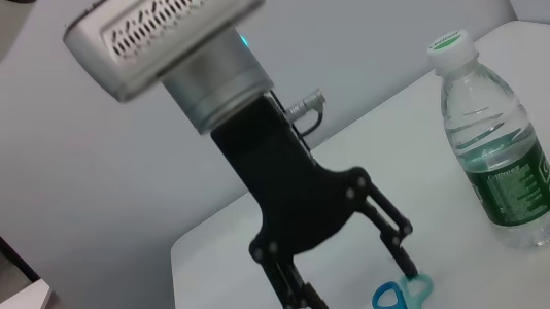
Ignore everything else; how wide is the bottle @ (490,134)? My estimate is 5.8 centimetres.
